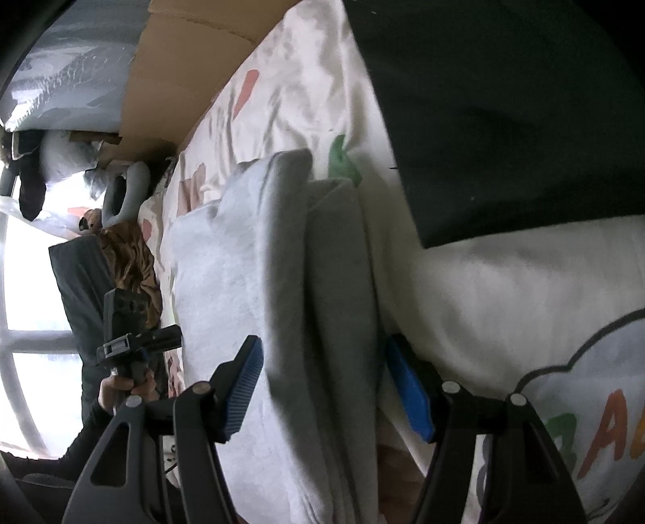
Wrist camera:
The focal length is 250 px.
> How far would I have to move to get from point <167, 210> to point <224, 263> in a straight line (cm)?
46.0 cm
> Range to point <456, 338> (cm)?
8.5 cm
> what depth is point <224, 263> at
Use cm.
16.3 cm
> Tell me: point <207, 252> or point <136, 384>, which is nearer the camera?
point <207, 252>
